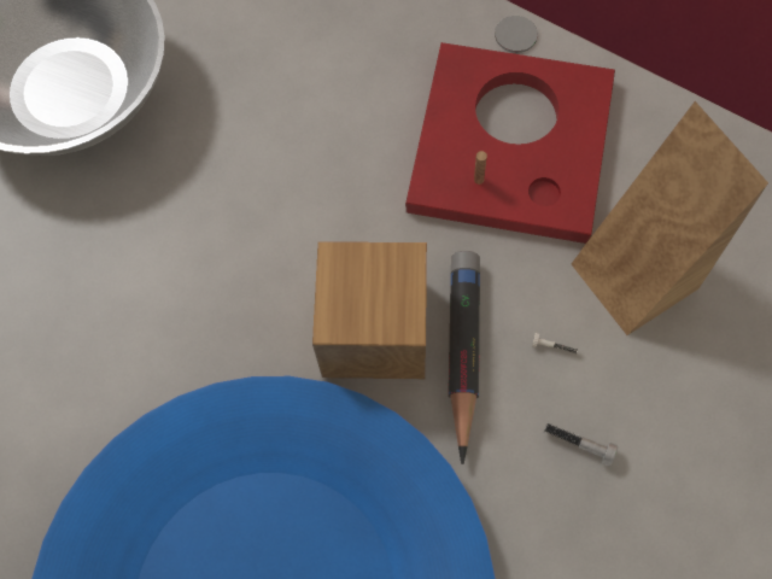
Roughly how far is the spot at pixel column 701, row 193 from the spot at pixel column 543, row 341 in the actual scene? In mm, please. 113 mm
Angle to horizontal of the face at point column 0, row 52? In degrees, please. 45 deg
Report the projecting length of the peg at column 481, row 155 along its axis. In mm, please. 26 mm
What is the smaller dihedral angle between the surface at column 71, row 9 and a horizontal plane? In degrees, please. 47 deg
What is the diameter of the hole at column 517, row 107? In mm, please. 46 mm
